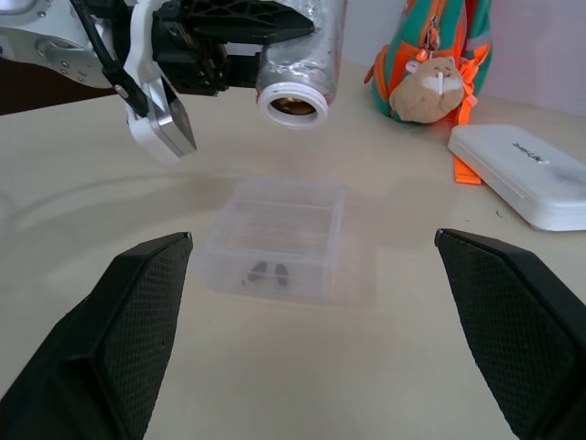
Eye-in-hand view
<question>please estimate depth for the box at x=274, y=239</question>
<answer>0.316 meters</answer>
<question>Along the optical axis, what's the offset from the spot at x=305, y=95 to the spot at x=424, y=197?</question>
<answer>0.165 meters</answer>
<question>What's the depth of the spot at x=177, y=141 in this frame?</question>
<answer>0.245 meters</answer>
